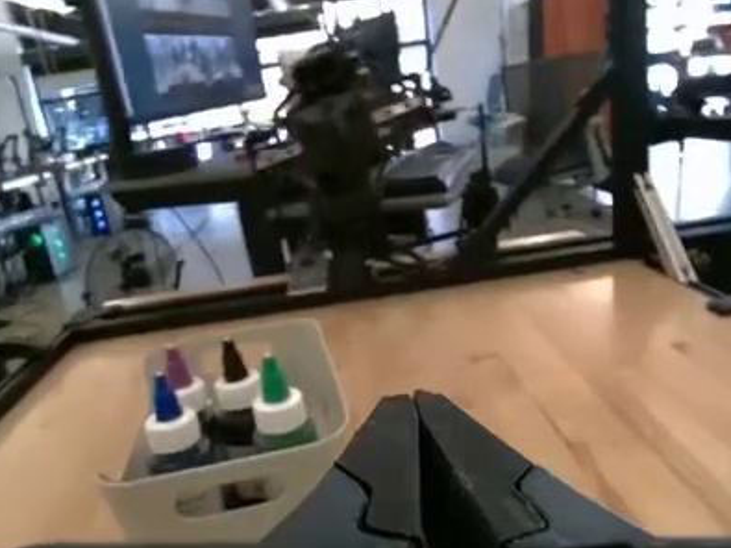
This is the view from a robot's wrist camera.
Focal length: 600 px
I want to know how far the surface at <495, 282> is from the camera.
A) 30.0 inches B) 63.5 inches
A)
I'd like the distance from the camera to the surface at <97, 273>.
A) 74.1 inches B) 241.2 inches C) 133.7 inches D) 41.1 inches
C)
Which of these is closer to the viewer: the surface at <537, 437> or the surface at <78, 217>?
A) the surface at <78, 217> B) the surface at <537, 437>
B)
